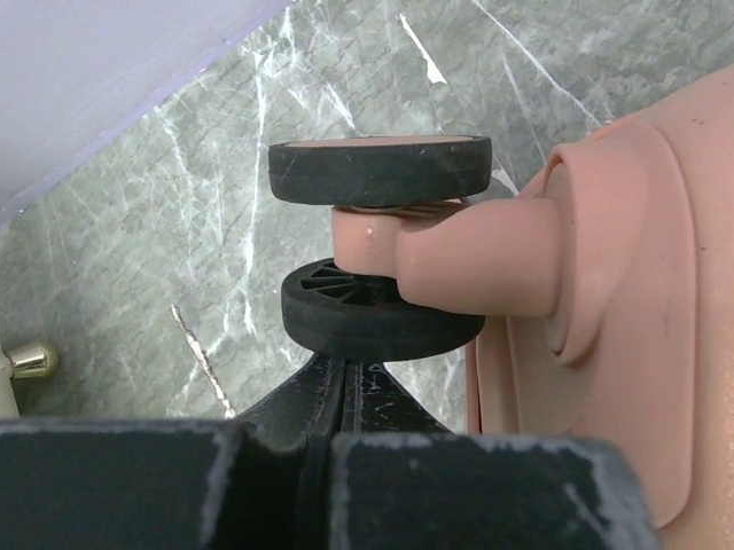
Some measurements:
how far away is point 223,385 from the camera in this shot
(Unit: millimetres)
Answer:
Approximately 322 millimetres
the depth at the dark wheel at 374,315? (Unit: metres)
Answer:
Approximately 0.104 metres
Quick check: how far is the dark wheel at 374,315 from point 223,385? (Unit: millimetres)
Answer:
Approximately 246 millimetres
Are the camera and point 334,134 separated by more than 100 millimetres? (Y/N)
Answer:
Y
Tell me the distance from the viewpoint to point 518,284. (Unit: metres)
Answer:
Approximately 0.088 metres
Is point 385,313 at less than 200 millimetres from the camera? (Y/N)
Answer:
Y
